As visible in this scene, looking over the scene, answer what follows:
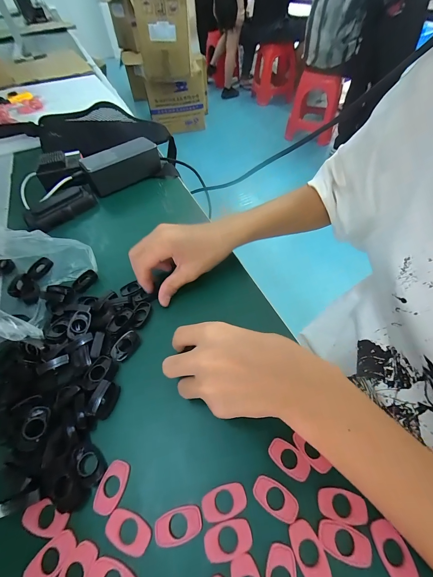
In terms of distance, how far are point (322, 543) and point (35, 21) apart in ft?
7.12

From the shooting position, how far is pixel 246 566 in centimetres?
16.0

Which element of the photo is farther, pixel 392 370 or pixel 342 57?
pixel 342 57

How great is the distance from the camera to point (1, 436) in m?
0.20

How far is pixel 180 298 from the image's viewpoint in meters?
0.29

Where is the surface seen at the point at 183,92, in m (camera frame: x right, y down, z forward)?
(-0.273, -1.634, 2.035)

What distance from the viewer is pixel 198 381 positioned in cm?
18.2

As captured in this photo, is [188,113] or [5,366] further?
[188,113]

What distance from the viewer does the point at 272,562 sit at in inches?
6.31

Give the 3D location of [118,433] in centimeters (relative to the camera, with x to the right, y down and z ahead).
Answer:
(-8.4, 12.4, 21.0)

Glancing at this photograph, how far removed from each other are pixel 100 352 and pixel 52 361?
0.04 m

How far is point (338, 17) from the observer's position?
5.032 ft

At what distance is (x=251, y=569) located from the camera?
159 mm

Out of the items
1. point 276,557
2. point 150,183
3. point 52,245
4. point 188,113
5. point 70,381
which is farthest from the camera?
point 188,113

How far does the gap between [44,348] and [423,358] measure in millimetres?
338

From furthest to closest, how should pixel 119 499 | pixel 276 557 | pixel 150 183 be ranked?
pixel 150 183
pixel 119 499
pixel 276 557

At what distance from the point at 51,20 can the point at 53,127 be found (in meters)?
1.41

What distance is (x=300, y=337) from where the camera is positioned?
361 mm

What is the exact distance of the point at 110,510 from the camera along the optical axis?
0.18m

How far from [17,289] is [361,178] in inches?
15.95

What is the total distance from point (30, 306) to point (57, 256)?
0.240 feet

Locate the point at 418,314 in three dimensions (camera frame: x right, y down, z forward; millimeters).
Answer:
(168, 21, 203)
